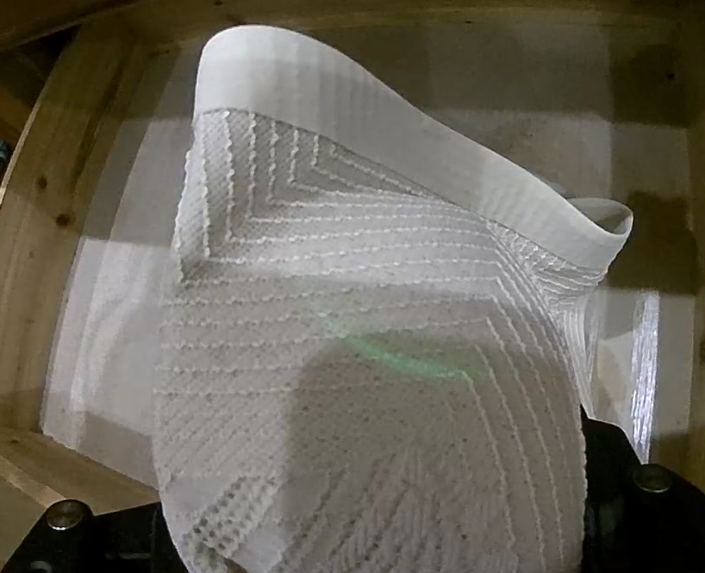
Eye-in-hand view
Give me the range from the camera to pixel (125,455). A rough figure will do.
Its depth is about 259 millimetres.

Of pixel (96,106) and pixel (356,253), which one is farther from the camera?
That's pixel (96,106).

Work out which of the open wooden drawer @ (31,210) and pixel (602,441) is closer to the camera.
Closer: pixel (602,441)

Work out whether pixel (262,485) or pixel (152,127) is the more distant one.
The more distant is pixel (152,127).

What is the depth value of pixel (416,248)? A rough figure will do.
Roughly 86 millimetres from the viewpoint.

